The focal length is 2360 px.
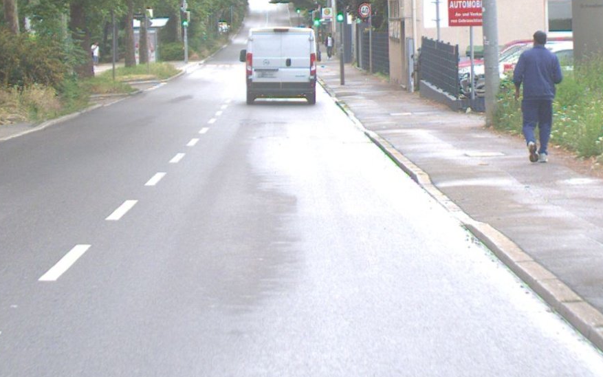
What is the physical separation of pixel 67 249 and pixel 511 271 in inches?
146

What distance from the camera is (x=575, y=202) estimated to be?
940 inches

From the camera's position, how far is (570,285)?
15.1 metres

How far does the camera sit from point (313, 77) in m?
67.3

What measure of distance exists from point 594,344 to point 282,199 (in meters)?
12.5

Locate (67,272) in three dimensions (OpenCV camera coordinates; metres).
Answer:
(-1.63, 0.58, 16.43)

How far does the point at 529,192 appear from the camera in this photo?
25.1m

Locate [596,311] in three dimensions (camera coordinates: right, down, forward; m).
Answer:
(1.71, 0.71, 13.70)

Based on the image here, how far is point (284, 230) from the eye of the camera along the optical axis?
66.7ft

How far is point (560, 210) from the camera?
22617mm

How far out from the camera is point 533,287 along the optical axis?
1550 cm

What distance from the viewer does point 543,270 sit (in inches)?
637

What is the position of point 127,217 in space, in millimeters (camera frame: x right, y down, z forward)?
(-1621, 272, 21992)

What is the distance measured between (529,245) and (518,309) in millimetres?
3492

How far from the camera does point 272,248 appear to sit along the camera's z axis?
1869cm
